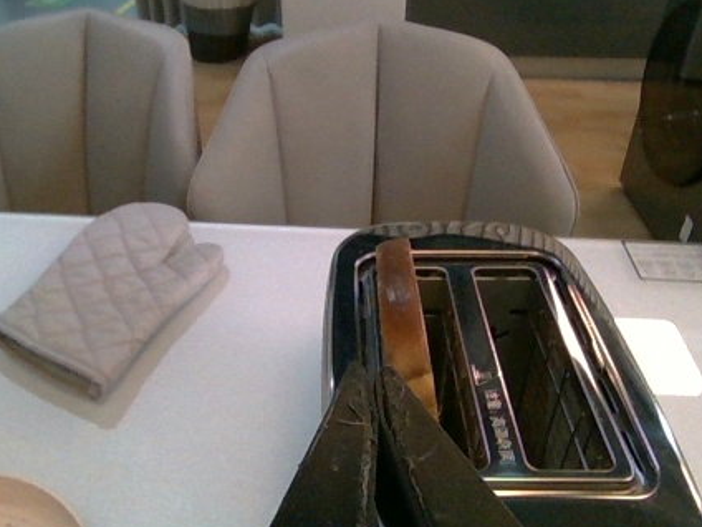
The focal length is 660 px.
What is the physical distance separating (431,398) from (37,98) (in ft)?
2.864

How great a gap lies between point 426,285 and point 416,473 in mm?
332

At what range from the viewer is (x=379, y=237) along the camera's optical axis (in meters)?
0.423

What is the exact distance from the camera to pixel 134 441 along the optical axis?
1.709ft

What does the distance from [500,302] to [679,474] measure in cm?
15.4

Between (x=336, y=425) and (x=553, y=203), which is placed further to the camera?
(x=553, y=203)

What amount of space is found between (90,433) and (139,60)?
57.6 cm

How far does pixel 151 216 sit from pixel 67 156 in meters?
0.333

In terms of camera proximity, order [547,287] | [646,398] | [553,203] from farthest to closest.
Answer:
[553,203] > [547,287] > [646,398]

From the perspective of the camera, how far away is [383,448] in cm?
8.4

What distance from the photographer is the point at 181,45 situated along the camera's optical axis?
91.2 centimetres

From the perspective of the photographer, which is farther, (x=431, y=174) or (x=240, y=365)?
(x=431, y=174)

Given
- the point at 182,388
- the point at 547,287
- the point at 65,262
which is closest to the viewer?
the point at 547,287

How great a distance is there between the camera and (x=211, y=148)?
2.802 feet

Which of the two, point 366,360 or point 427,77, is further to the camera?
point 427,77

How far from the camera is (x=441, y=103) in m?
0.895

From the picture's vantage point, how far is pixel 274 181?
0.893 m

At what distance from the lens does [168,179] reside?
0.901m

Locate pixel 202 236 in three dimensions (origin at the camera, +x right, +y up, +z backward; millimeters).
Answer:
(-178, 33, -782)

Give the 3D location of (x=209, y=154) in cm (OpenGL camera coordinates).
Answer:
(-18.6, 14.2, -85.1)

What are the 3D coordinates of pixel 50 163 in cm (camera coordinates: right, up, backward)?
(-46.2, 15.4, -98.1)

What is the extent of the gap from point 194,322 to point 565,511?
1.471 feet

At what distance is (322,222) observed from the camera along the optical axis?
3.028ft
